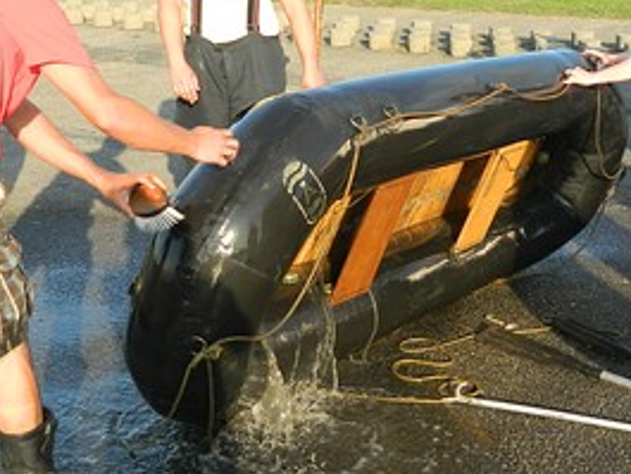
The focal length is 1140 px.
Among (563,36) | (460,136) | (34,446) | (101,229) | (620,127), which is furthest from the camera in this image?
(563,36)

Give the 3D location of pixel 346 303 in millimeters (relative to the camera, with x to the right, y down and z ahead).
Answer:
(131, 275, 4706)

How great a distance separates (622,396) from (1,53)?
281cm

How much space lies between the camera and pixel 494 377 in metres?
4.89

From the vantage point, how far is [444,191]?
17.5 feet

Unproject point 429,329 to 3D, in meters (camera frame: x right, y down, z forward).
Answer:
(0.55, 0.45, 5.44)

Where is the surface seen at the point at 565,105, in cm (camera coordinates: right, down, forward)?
(118, -62, 530)

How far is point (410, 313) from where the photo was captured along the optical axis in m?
5.00

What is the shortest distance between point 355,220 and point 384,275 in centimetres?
28

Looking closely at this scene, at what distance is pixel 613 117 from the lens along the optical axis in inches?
227

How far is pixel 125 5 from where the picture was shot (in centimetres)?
2019

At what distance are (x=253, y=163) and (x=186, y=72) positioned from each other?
168 centimetres

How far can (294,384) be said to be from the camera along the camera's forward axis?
4.41 metres

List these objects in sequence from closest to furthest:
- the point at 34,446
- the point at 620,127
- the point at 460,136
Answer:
the point at 34,446 → the point at 460,136 → the point at 620,127

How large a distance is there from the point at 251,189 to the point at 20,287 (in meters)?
0.86

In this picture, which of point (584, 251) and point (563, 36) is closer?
point (584, 251)

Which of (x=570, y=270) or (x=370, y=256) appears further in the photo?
(x=570, y=270)

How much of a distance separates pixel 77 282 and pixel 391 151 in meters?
2.58

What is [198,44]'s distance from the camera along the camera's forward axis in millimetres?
5729

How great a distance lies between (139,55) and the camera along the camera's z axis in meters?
15.9

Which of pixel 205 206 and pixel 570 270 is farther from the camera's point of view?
pixel 570 270

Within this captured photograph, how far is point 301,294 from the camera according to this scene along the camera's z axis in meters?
4.41

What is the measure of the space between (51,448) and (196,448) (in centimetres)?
73
